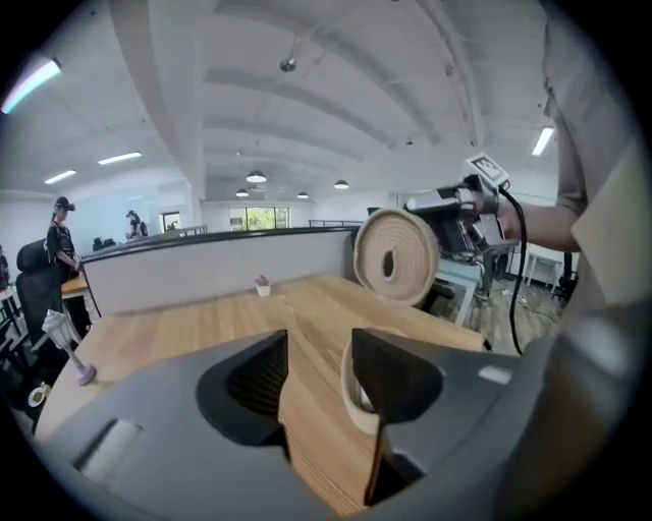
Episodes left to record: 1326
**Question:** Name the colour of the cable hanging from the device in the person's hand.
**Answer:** Black

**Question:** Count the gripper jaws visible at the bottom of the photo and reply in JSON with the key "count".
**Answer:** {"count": 2}

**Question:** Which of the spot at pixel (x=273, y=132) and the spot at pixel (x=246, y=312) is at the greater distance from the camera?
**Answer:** the spot at pixel (x=273, y=132)

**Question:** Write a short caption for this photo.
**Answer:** Gripper over a wooden table in an open office

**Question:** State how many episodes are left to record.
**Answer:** 1326 episodes

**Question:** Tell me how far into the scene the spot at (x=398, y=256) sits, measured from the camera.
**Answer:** ~244 mm

